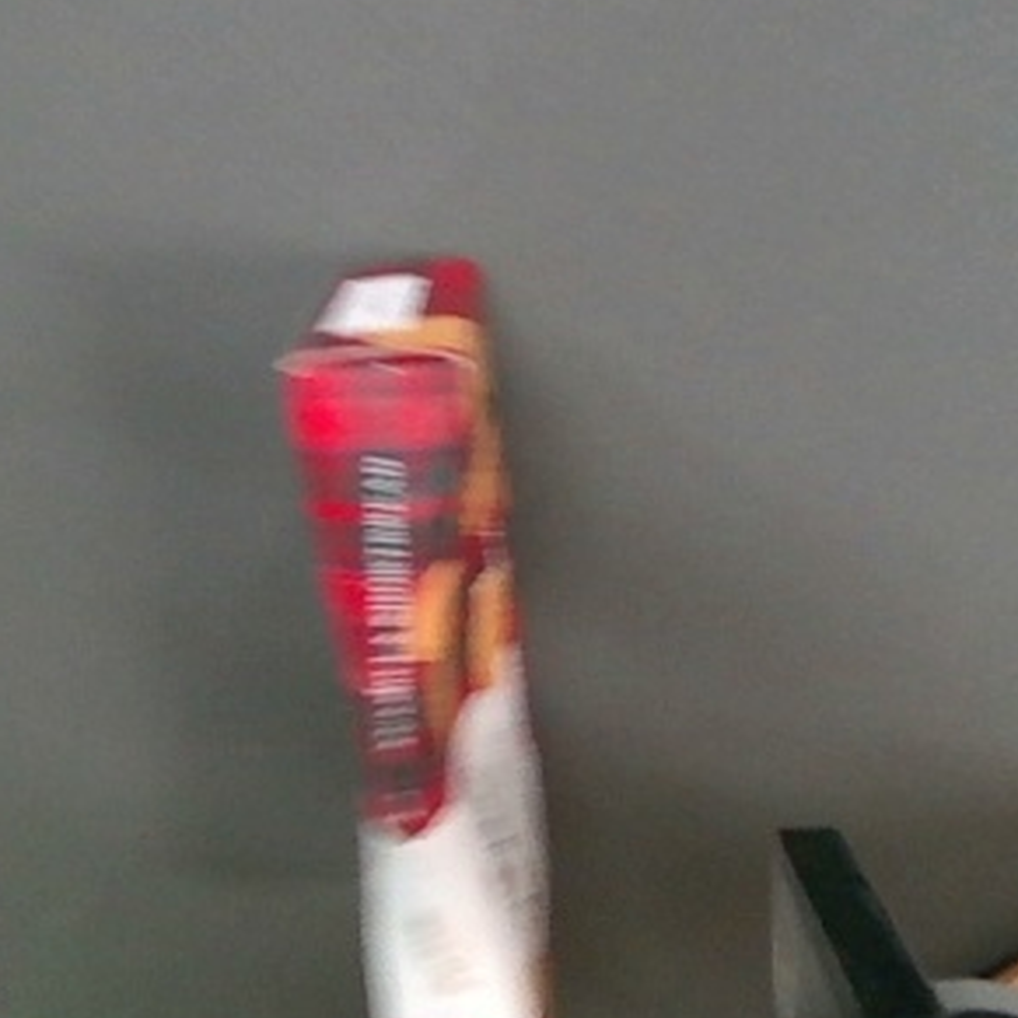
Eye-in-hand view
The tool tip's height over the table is 257 mm.
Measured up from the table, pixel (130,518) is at 0 mm.
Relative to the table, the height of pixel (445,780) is 99 mm.
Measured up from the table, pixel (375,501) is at 104 mm.
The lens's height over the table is 398 mm.
